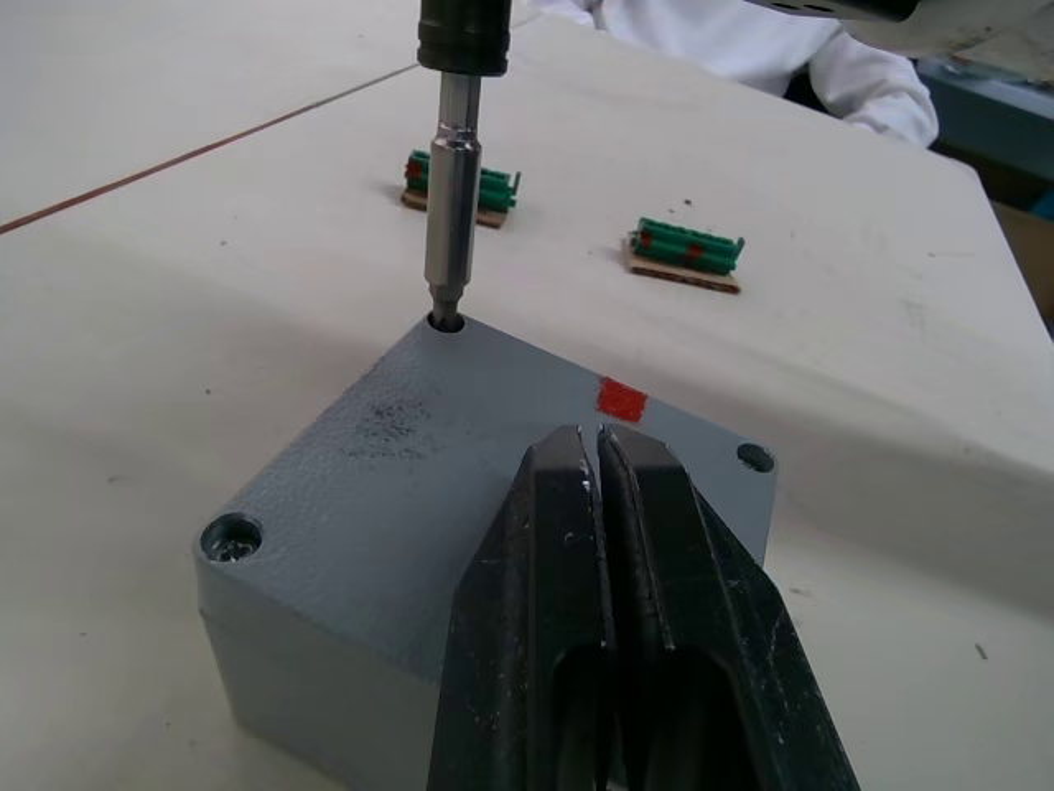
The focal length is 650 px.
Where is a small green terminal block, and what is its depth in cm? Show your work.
Location: (676, 246)
Edges: (629, 235), (737, 258)
Size in the image = sqrt((737 - 629)^2 + (258 - 235)^2) = 110 px
Physical size ≈ 5.0 cm
Distance from the camera = focal length * physical size / size in the image = 650 * 5.0 / 110 = 29.5 cm
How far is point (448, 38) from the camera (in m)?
0.096
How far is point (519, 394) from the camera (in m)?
0.124
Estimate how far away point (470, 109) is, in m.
0.105
